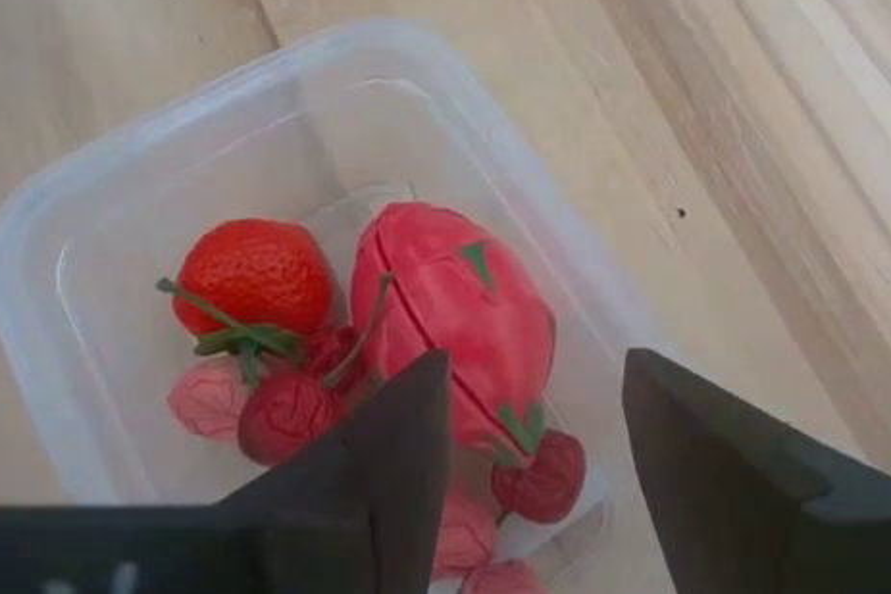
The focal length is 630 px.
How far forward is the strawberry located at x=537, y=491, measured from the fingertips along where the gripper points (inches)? 1.2 in
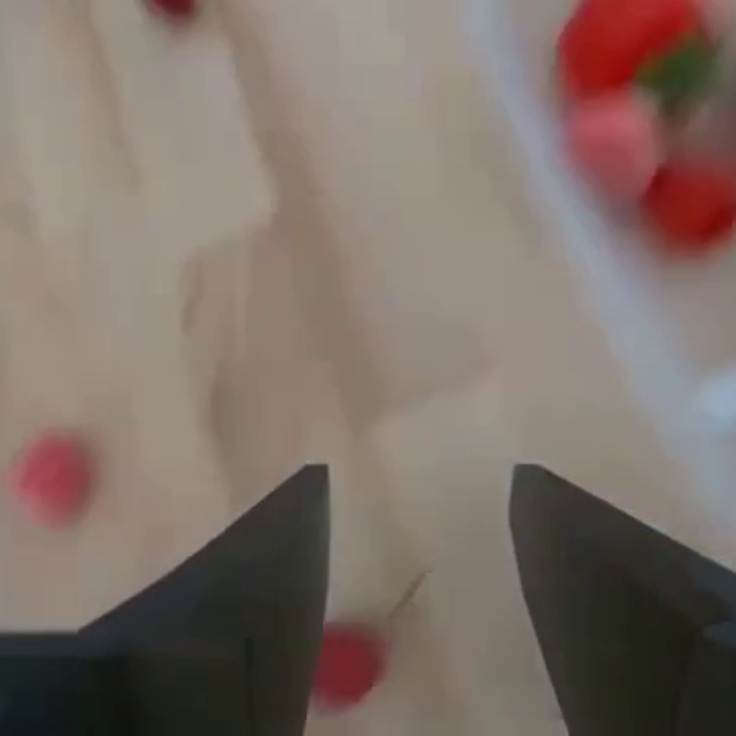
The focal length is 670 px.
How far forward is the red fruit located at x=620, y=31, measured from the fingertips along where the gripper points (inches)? 3.4 in
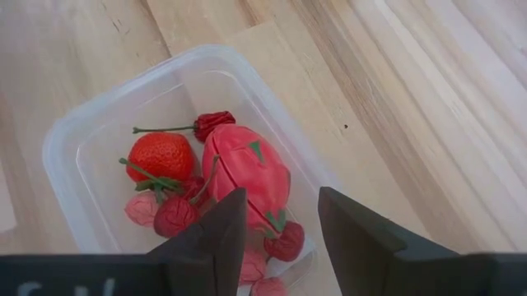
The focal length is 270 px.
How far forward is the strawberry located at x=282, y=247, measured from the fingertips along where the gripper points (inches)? 1.2 in
